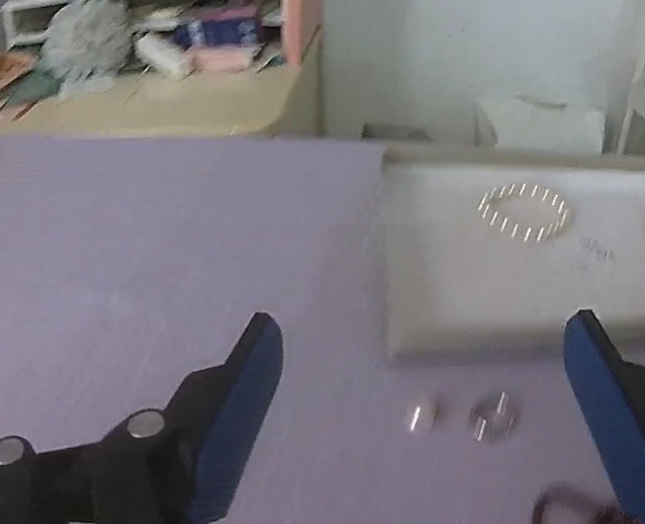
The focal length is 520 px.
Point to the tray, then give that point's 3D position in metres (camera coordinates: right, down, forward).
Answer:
(427, 310), at (0.060, 0.029, 0.293)

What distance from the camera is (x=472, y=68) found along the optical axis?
0.86 metres

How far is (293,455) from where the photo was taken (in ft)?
0.75

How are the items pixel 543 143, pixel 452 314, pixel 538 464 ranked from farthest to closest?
1. pixel 543 143
2. pixel 452 314
3. pixel 538 464

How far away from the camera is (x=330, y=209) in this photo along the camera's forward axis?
377 millimetres

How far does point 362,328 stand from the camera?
0.944ft

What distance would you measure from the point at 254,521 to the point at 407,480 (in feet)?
0.23

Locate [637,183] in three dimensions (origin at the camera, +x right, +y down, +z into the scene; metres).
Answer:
(0.270, -0.063, 0.381)

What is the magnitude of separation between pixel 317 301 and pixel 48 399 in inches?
6.67

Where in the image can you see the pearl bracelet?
[524,214]

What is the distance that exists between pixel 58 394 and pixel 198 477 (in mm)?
223

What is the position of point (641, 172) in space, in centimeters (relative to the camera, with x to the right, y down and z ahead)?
(27.8, -7.4, 38.4)

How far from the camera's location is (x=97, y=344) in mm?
279

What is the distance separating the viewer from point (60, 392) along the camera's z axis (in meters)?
0.25

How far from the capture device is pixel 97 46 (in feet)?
2.00

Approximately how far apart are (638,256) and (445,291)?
0.15 m

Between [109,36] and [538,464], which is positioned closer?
[538,464]

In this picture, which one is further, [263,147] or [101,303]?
[263,147]

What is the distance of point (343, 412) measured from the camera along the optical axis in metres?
0.25
